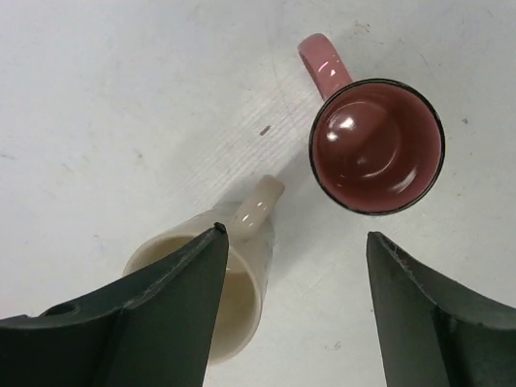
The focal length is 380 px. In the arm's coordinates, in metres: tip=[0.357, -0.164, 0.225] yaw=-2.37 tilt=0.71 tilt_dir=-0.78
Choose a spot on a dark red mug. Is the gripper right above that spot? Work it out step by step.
Dark red mug: pixel (378, 146)
Going straight down, the gripper lands at: (310, 172)
Error right in the picture ≈ 0.062 m
Error up in the picture ≈ 0.025 m
Picture right, in the arm's axes = (cos(yaw), sin(yaw)) = (cos(-2.37), sin(-2.37)) = (-0.717, -0.697)
Picture up, in the arm's axes = (-sin(yaw), cos(yaw)) = (0.697, -0.717)
Move = error right × picture right + error up × picture up = 0.062 × (-0.717, -0.697) + 0.025 × (0.697, -0.717) = (-0.027, -0.061) m
New position = tip + move = (0.357, -0.164) + (-0.027, -0.061) = (0.330, -0.225) m
Length of the move = √((-0.027)² + (-0.061)²) = 0.067 m
Lined up (within 0.02 m)? 0.067 ≥ 0.02, so no
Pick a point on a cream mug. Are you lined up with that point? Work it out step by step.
Cream mug: pixel (239, 308)
Going straight down, the gripper lands at: (310, 172)
Error right in the picture ≈ -0.048 m
Error up in the picture ≈ -0.086 m
Picture right, in the arm's axes = (cos(yaw), sin(yaw)) = (cos(-2.37), sin(-2.37)) = (-0.717, -0.697)
Picture up, in the arm's axes = (-sin(yaw), cos(yaw)) = (0.697, -0.717)
Move = error right × picture right + error up × picture up = -0.048 × (-0.717, -0.697) + (-0.086) × (0.697, -0.717) = (-0.026, 0.095) m
New position = tip + move = (0.357, -0.164) + (-0.026, 0.095) = (0.331, -0.069) m
Length of the move = √((-0.026)² + 0.095²) = 0.098 m
Lined up (within 0.02 m)? 0.098 ≥ 0.02, so no
